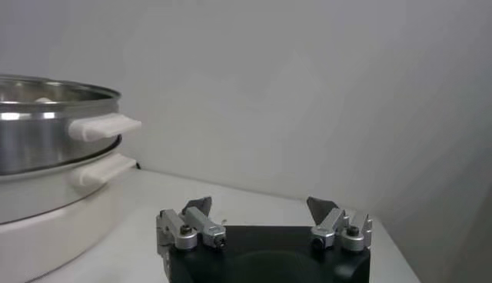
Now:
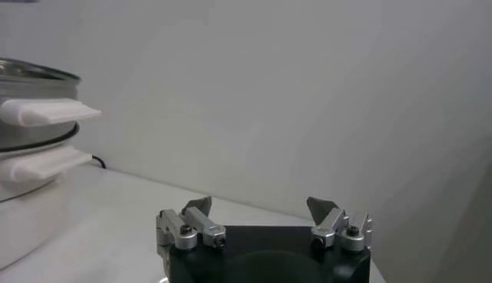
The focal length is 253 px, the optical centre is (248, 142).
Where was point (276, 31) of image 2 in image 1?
[290, 29]
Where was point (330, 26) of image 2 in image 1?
[343, 20]
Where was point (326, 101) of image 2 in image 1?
[342, 93]
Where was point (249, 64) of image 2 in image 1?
[266, 63]
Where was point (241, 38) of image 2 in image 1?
[257, 39]
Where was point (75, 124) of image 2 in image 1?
[119, 133]
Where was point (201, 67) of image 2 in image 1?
[221, 69]
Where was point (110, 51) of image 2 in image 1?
[137, 61]
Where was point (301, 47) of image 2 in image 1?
[315, 43]
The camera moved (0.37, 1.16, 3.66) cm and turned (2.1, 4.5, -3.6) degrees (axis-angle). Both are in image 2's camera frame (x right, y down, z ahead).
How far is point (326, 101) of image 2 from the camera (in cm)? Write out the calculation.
In image 1: (342, 93)
Lens distortion: small
Without the rotation = (342, 93) rotated by (-2.1, -4.5, 3.6) degrees = (322, 109)
Shift in y = 109 - 101 = 8 px, too small to triangulate
Depth ≈ 51.4 cm
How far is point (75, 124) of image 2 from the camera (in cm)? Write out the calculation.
In image 1: (119, 133)
Lens distortion: small
Without the rotation = (119, 133) rotated by (-2.1, -4.5, 3.6) degrees = (94, 133)
Shift in x = 94 - 75 = 19 px
Pixels from centre = 94 - 248 = -154 px
Depth = (focal length · move right - pixels from centre · move ahead) / shift = (253 · 0.37 - (-154) · 3.66) / 19 = (93.61 - (-563.64)) / 19 = 657.25 / 19 = 34.6 cm
